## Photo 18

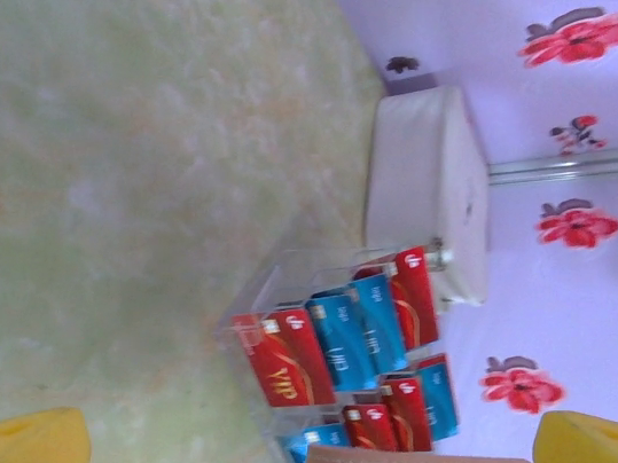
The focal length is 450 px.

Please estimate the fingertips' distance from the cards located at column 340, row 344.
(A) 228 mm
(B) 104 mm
(A)

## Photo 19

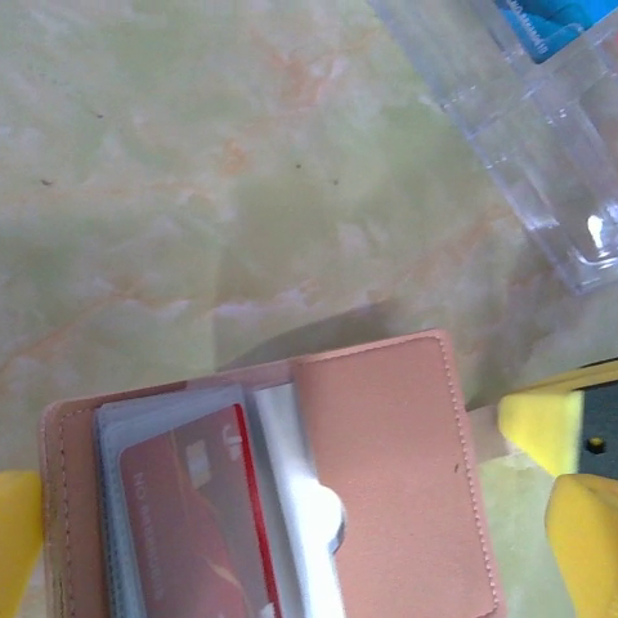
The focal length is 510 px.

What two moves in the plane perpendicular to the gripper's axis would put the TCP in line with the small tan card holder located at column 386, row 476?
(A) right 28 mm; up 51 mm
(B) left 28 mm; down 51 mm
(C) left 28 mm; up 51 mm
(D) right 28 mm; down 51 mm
(D)

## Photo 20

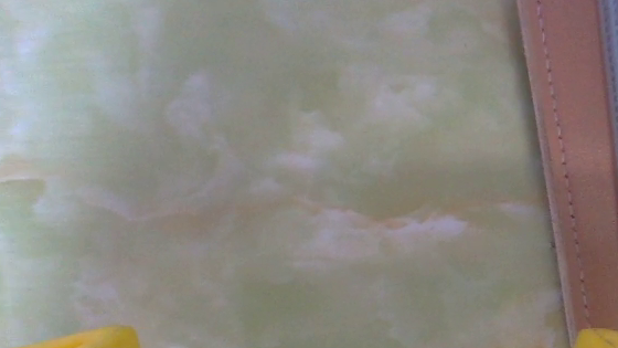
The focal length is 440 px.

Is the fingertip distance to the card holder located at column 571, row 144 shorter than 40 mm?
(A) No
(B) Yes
(A)

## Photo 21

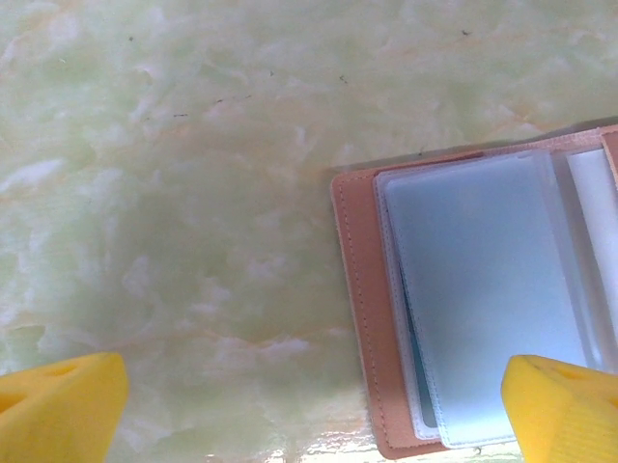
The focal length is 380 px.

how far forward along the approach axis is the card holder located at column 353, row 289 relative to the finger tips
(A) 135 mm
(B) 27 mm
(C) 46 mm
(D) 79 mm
(C)

